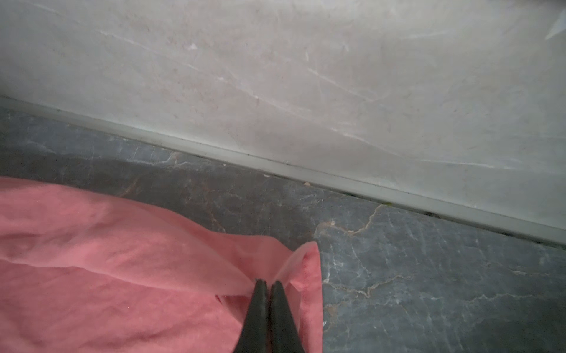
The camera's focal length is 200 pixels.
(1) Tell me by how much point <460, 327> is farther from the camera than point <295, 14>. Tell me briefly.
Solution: The range offset of point <460, 327> beyond point <295, 14> is 7.4 centimetres.
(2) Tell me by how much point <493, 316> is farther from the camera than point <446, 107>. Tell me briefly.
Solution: The range offset of point <493, 316> beyond point <446, 107> is 4.8 centimetres.
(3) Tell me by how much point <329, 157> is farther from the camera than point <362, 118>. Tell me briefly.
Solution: The range offset of point <329, 157> beyond point <362, 118> is 6.7 centimetres.
